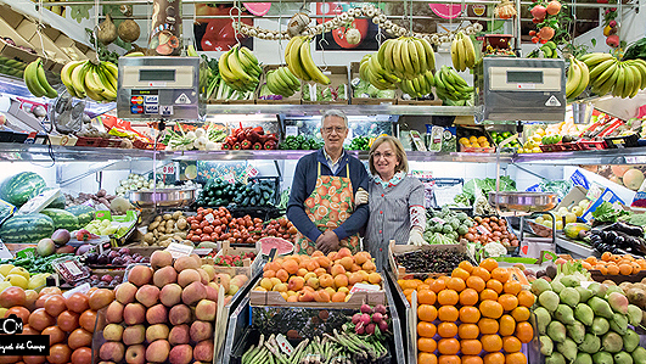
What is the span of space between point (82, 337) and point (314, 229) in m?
1.69

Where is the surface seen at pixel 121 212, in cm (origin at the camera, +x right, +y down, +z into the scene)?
(-259, 39, 534)

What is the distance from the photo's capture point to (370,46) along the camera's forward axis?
7365 millimetres

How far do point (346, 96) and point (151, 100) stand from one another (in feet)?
8.95

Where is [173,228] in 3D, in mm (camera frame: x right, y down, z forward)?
(-1634, 504, 4541)

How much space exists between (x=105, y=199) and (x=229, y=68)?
3.32 m

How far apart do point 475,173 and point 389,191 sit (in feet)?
11.1

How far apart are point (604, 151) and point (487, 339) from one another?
2.77m

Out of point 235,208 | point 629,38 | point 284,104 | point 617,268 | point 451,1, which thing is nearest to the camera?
point 617,268

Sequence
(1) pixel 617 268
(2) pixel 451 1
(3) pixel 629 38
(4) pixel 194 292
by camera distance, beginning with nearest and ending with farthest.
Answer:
(4) pixel 194 292, (1) pixel 617 268, (2) pixel 451 1, (3) pixel 629 38

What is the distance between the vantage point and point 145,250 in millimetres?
3164

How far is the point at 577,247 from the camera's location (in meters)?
3.98

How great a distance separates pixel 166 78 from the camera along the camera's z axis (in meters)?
2.59

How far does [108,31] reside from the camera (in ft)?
18.9

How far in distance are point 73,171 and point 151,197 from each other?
347 cm

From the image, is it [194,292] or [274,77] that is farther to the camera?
[274,77]

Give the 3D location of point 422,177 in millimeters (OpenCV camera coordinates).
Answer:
(1395, -69, 5716)

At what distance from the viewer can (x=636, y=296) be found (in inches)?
73.0

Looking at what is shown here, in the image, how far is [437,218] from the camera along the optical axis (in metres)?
4.53

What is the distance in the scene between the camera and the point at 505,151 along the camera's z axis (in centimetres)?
534

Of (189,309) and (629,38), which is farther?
(629,38)

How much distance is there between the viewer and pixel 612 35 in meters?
5.16
